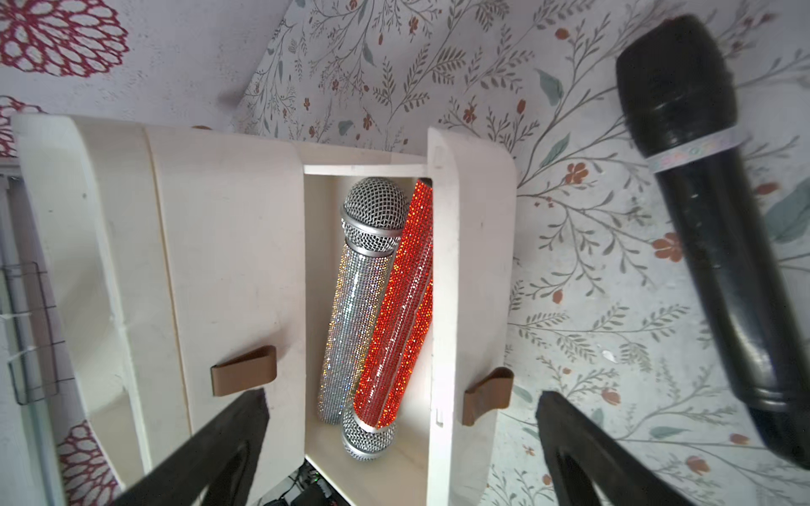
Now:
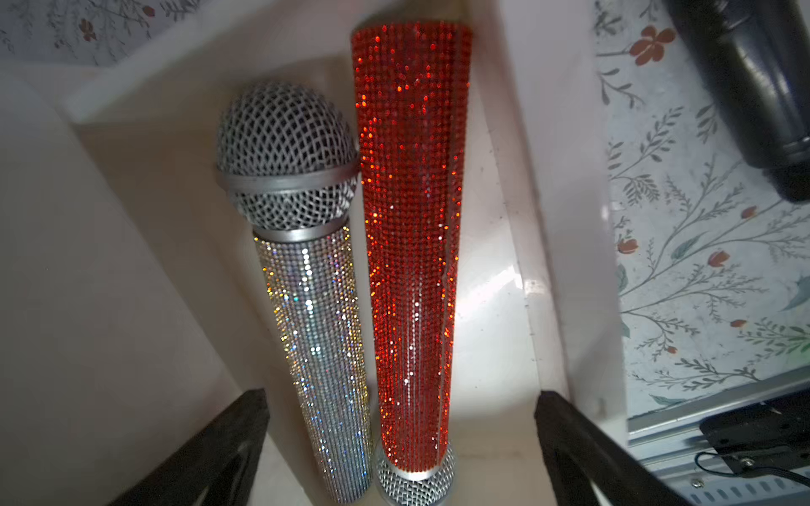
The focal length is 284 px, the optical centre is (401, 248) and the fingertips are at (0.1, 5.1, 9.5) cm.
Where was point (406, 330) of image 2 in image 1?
[393, 329]
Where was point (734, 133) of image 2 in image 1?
[722, 359]
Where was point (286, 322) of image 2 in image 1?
[340, 288]
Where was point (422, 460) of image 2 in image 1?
[372, 419]
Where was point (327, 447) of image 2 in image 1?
[328, 374]
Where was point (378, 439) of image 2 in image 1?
[352, 394]
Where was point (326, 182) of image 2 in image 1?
[383, 234]
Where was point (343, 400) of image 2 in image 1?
[348, 350]
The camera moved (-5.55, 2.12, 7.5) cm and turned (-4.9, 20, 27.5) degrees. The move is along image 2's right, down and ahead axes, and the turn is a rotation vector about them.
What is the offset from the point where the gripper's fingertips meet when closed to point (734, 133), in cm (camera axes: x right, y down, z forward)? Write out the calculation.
Same point in image 1: (722, 359)
Lens distortion: small
Corrected for the turn = (722, 359) rotated by (4.9, -20, -27.5) degrees = (561, 210)
Shift in x = 561 - 734 = -173 px
Pixels from centre = 561 - 401 = 160 px
Depth = (focal length * move right - pixels from centre * move ahead) / shift = (284 * (-5.55) - 160 * 7.5) / (-173) = (-1576.2 - 1200) / (-173) = -2776.2 / (-173) = 16.0 cm
Right of the camera ≈ 18.9 cm
Down from the camera ≈ -6.1 cm
Offset = (right, down, depth) - fingertips = (18.9, -6.1, 16.0) - (0.1, 5.1, 9.5) = (18.8, -11.2, 6.5) cm
Between the fingers? no
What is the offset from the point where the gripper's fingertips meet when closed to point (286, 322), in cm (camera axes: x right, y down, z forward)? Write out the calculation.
Same point in image 1: (340, 288)
Lens distortion: small, but non-square pixels can throw off triangulation
Depth ≈ 12.0 cm
Right of the camera = (x - centre x) * depth / focal length = (286 - 401) * 12.0 / 284 = -4.9 cm
Down from the camera = (y - centre y) * depth / focal length = (322 - 248) * 12.0 / 284 = 3.1 cm
Offset = (right, down, depth) - fingertips = (-4.9, 3.1, 12.0) - (0.1, 5.1, 9.5) = (-5.0, -2.0, 2.5) cm
Between the fingers? no
